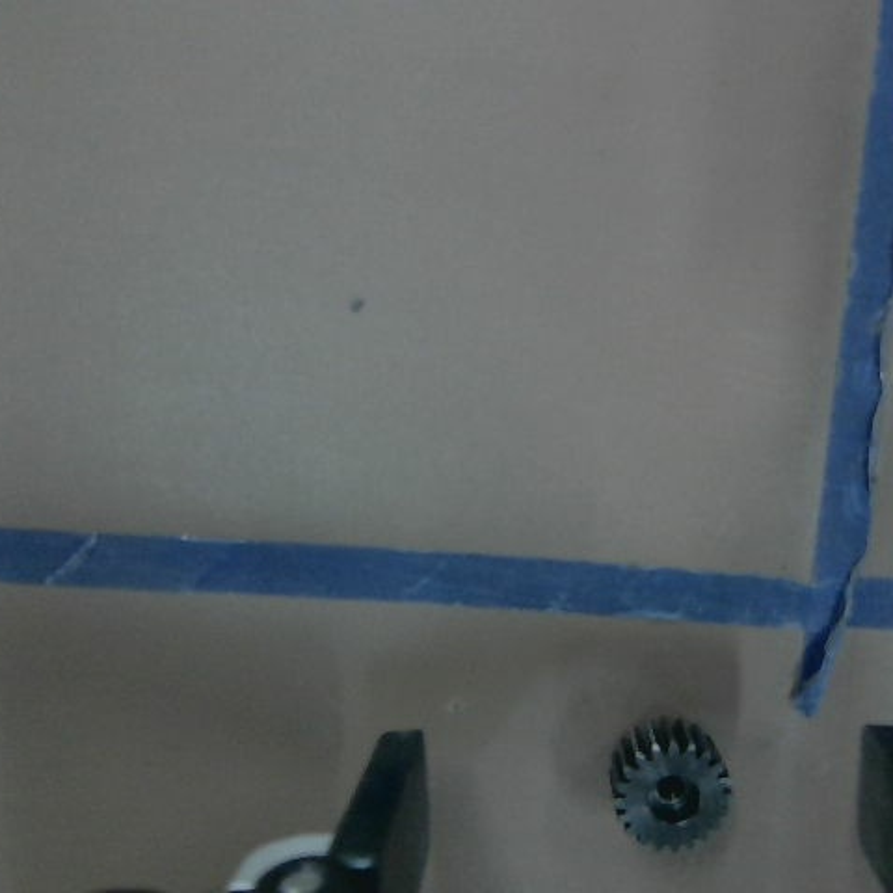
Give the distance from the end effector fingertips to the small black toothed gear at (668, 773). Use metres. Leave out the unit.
0.006
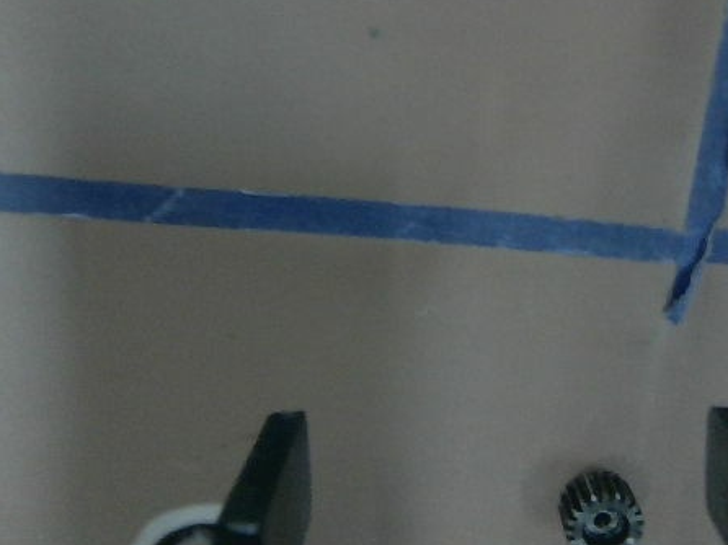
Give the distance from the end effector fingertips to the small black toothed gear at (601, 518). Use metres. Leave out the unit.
0.074
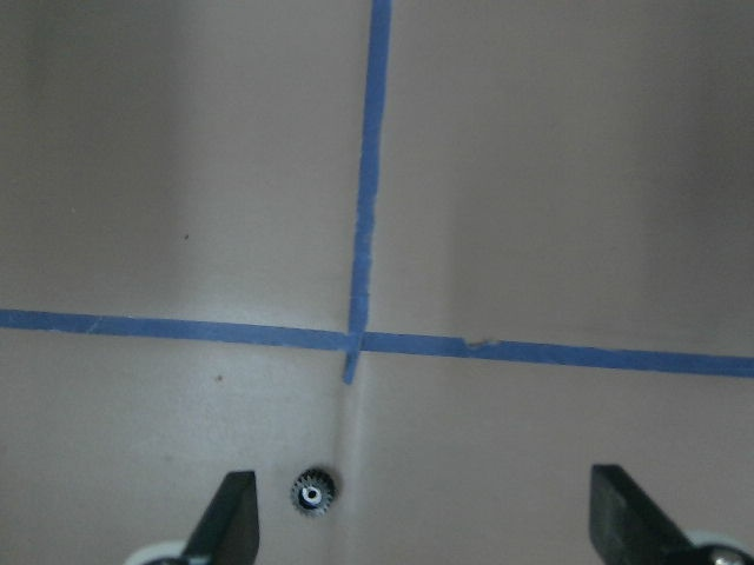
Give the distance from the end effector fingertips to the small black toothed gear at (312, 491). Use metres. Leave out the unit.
0.139
